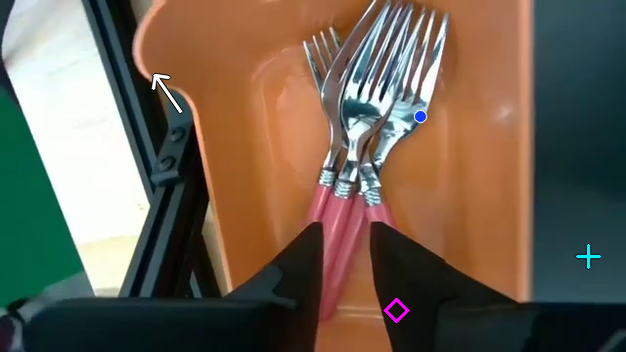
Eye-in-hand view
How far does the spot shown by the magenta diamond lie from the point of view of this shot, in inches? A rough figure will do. about 3 inches
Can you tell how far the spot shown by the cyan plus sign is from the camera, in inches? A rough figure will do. about 7 inches
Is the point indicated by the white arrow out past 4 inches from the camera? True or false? true
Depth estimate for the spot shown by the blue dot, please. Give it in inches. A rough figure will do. about 6 inches
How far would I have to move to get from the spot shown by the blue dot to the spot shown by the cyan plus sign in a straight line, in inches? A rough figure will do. about 5 inches
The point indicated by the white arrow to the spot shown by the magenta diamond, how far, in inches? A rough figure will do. about 5 inches
